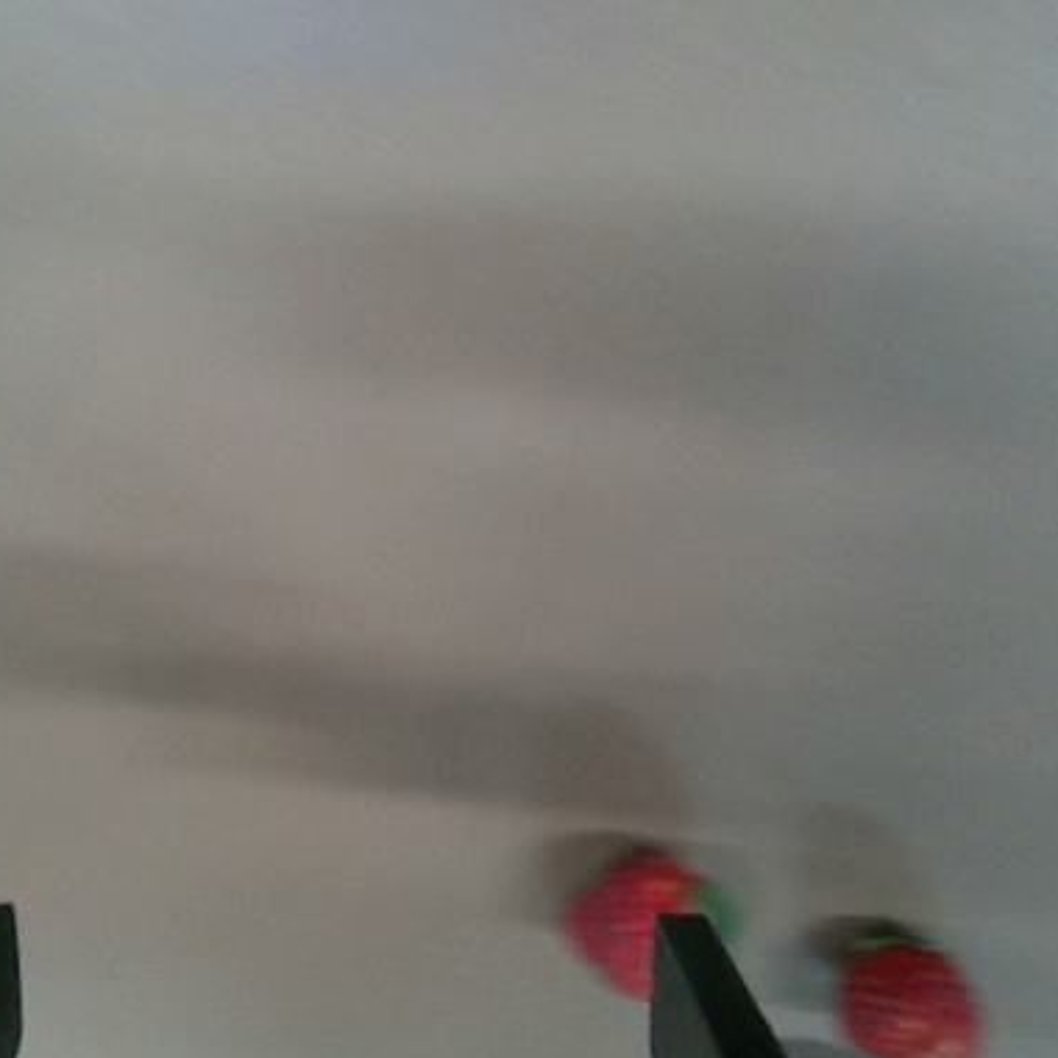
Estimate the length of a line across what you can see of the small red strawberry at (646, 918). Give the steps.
True size ≈ 3.3 cm
Opposite edges: (593, 963), (700, 874)
Size in the image = √((700 - 593)² + (963 - 874)²) = 139 px
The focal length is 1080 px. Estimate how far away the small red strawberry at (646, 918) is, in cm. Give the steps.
Distance = focal length · true size / size in the image = 1080 · 3.3 / 139 = 25.6 cm
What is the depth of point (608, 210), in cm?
19.6
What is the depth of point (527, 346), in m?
0.206
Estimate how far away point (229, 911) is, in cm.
25.9
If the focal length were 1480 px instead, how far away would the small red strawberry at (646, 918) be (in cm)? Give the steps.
Distance = focal length · true size / size in the image = 1480 · 3.3 / 139 = 35.1 cm
